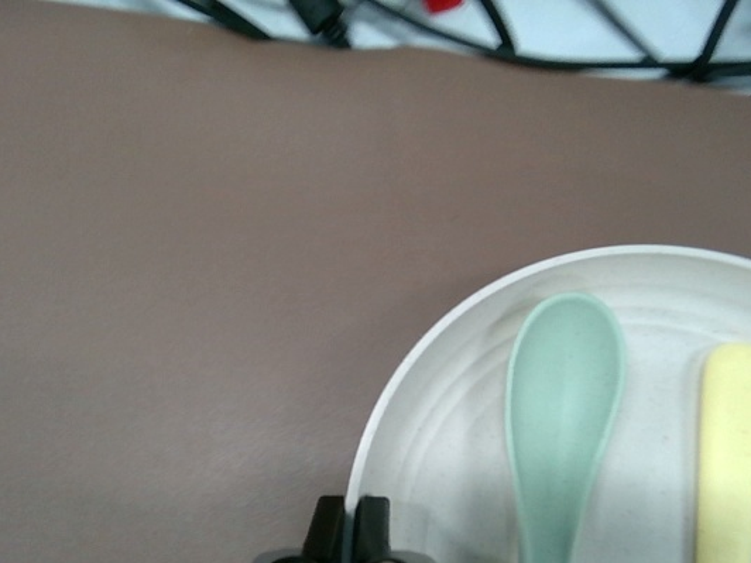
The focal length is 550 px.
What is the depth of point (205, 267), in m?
0.220
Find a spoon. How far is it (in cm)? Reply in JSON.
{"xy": [563, 409], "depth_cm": 17.2}
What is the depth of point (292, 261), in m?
0.218
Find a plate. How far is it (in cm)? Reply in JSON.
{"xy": [453, 424], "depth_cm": 17.8}
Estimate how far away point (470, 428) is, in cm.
17.8
